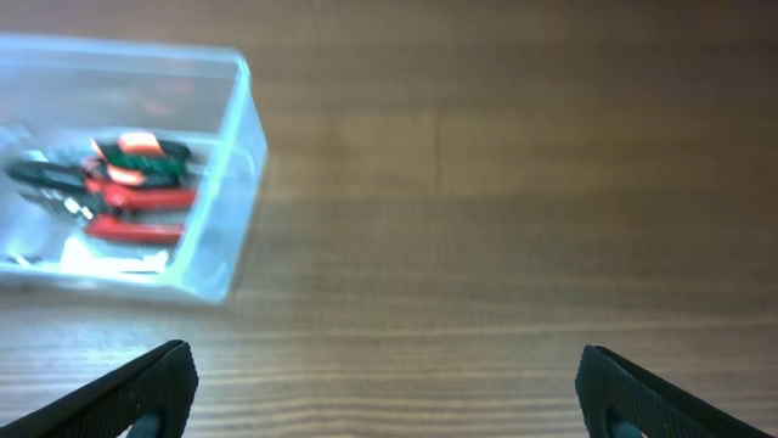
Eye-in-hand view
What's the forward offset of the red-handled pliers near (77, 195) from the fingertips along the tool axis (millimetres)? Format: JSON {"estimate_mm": 253}
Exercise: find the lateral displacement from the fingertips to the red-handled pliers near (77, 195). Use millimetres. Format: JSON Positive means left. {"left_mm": 278}
